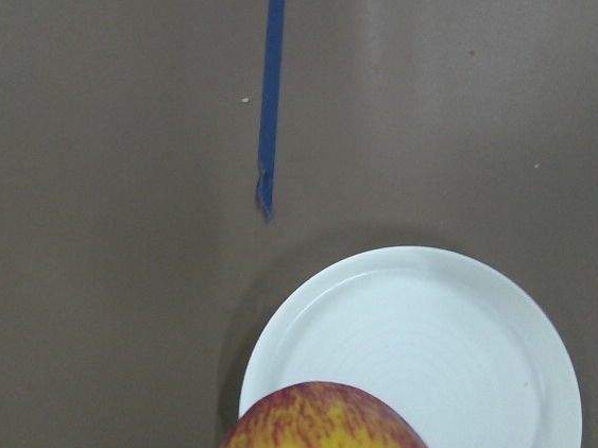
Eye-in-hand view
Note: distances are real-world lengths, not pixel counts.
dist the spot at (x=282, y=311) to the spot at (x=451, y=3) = 21.2 centimetres
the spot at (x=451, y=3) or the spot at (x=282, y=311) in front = The spot at (x=282, y=311)
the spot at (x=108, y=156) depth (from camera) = 27.8 centimetres
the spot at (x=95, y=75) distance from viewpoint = 28.0 centimetres
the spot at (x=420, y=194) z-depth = 29.1 centimetres
